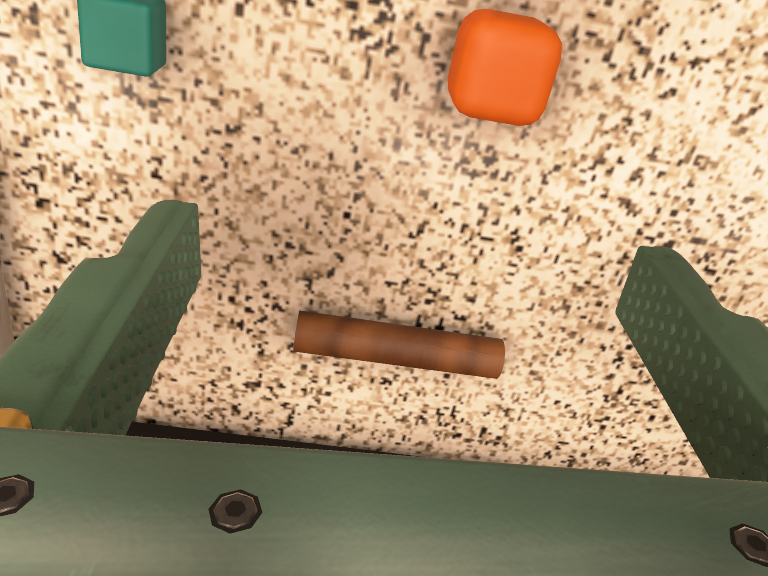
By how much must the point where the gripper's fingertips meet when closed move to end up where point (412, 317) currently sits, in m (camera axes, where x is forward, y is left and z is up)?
(0.340, -0.014, -0.030)

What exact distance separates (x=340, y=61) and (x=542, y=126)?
5.44 inches

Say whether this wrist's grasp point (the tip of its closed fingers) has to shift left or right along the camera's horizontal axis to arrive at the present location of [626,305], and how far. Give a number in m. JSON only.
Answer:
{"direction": "right", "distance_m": 0.051}

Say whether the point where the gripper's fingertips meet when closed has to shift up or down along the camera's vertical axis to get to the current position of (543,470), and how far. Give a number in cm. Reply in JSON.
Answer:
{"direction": "down", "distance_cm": 2.6}

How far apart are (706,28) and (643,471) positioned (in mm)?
390

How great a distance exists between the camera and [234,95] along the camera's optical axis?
0.402 meters

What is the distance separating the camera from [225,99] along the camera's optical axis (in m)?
0.403

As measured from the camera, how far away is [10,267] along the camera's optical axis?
0.467 metres

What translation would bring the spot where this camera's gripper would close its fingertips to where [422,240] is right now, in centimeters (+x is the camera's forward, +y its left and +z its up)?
(30.5, -2.0, 2.8)

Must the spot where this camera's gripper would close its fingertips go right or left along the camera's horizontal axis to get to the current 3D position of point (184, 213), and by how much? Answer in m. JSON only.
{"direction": "left", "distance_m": 0.052}

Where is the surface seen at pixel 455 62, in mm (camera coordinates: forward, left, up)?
(361, -41, 130)

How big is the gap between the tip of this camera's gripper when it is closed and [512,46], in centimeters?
22.8

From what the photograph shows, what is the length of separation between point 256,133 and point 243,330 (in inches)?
6.38

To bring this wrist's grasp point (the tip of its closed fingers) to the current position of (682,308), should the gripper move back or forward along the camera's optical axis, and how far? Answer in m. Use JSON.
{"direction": "back", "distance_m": 0.024}

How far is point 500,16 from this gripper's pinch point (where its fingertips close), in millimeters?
242

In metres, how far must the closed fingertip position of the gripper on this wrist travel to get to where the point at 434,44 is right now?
0.275

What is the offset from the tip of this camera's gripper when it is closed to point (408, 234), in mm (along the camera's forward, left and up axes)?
(302, -10, 32)

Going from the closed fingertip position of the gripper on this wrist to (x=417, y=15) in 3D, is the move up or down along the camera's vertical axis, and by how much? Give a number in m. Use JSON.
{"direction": "up", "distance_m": 0.158}

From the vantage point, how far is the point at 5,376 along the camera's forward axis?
0.288ft

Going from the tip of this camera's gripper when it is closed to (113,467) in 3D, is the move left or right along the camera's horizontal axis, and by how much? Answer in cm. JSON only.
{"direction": "left", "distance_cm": 3.4}
